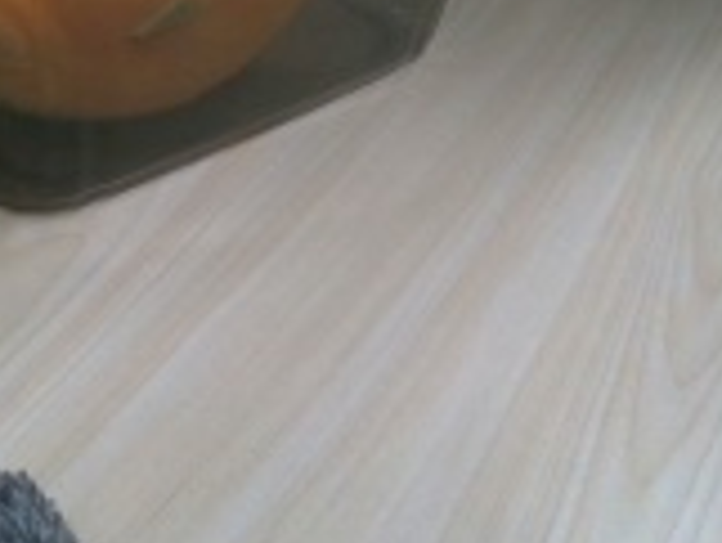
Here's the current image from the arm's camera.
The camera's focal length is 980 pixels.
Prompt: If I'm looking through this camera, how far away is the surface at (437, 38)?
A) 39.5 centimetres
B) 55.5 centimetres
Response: A

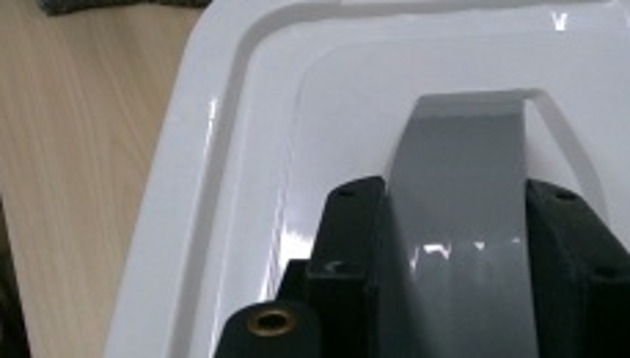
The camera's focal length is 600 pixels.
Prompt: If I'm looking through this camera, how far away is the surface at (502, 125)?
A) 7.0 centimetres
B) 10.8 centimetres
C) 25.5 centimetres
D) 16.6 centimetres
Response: B

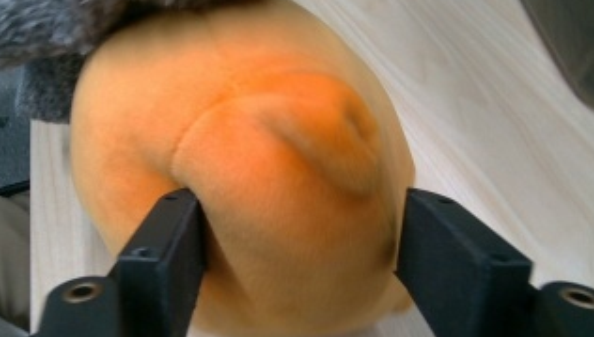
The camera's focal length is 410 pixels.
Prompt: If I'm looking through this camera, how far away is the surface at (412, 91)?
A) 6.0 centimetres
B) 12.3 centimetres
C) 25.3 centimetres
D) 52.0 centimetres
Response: C

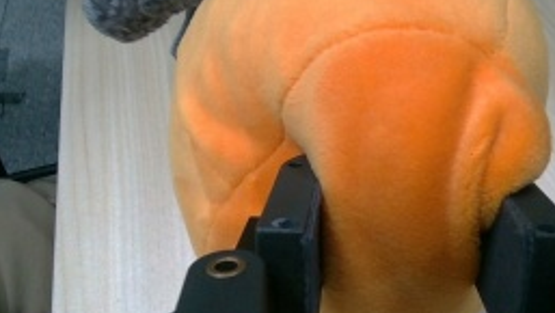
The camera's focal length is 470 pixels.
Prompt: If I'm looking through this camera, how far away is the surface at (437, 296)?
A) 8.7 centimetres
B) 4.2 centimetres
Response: A

